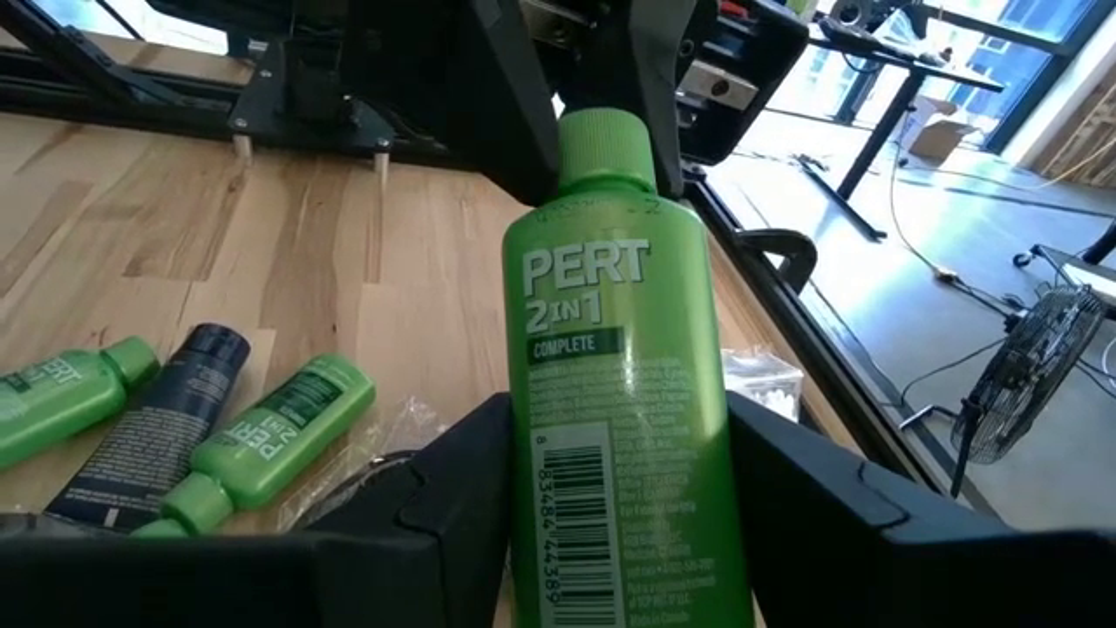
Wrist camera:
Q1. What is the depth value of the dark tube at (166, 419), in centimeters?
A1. 24.6 cm

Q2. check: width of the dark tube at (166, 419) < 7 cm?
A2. yes

